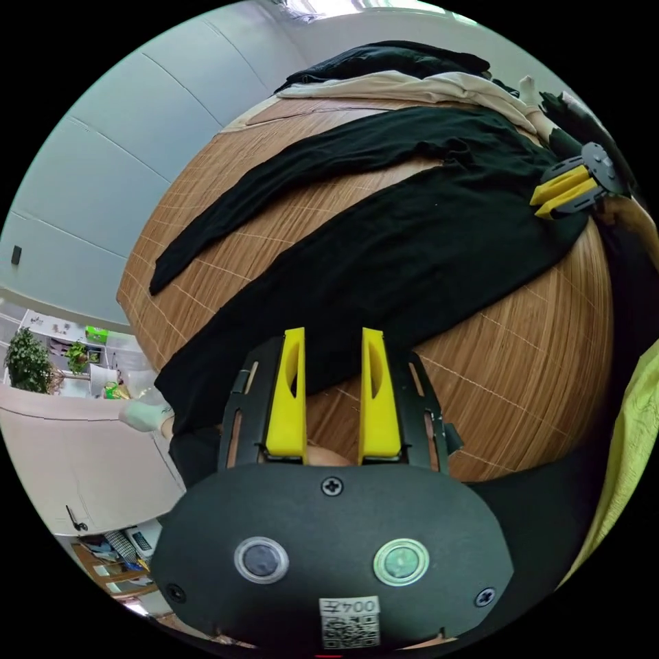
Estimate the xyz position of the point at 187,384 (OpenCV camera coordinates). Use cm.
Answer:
(-27.9, 9.6, 30.3)

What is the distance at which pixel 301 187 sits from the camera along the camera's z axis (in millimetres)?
304

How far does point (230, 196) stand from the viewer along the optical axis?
1.193 ft

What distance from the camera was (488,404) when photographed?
0.181m

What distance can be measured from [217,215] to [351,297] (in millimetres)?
401

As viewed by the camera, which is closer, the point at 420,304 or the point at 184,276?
the point at 420,304

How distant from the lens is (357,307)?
0.239 m

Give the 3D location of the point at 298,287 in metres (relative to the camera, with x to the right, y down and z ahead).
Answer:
(-0.049, -0.064, 0.263)

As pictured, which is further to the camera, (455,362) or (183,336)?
(183,336)

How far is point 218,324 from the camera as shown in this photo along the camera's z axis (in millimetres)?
295

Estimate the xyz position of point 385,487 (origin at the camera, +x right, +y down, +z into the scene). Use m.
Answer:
(0.015, 0.044, 0.044)

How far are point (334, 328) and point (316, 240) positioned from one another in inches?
5.32

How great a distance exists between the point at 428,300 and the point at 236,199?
1.492ft

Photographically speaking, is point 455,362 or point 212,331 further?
point 212,331

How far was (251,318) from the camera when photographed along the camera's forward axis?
0.278 meters

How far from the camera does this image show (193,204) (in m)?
0.432

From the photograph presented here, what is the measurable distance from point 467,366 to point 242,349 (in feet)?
1.007

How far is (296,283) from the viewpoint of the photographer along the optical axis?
265 mm

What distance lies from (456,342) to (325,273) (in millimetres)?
190

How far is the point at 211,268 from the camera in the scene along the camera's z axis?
336 mm

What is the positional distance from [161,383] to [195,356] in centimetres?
15.2
